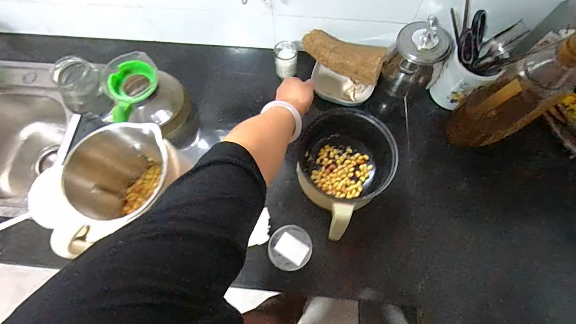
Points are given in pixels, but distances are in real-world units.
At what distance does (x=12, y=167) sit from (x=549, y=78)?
4.169 feet

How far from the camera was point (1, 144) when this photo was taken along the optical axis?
0.806 metres

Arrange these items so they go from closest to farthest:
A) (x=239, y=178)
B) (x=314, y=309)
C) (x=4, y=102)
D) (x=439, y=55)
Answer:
(x=239, y=178) < (x=439, y=55) < (x=4, y=102) < (x=314, y=309)

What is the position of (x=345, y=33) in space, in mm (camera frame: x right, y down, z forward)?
(133, -294, 651)

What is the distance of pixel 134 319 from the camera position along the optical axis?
193mm

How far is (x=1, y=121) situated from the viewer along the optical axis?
79.1 centimetres

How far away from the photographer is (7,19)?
785 millimetres

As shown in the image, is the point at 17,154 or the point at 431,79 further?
the point at 17,154

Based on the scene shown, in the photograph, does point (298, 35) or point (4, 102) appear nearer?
point (298, 35)

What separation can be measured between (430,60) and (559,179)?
0.406 meters

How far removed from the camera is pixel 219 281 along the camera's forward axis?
256 mm

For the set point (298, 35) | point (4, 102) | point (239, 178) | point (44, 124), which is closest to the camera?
point (239, 178)

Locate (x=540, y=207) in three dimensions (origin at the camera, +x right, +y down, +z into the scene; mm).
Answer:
(604, 109, 680)

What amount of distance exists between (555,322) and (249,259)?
28.98 inches

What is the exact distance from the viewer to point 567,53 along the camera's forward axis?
1.321ft

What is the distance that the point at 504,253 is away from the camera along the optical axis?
73.0cm

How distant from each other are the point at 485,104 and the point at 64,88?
817 mm

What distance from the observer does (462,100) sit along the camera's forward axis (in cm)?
59.8

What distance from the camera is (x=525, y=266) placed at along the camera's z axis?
70.8 centimetres

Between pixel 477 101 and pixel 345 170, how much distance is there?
27.6 cm

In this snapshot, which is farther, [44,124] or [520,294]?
[44,124]

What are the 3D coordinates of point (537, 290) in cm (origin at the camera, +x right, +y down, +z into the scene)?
(60.9, 31.3, 69.3)

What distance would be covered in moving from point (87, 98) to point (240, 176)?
0.516 metres
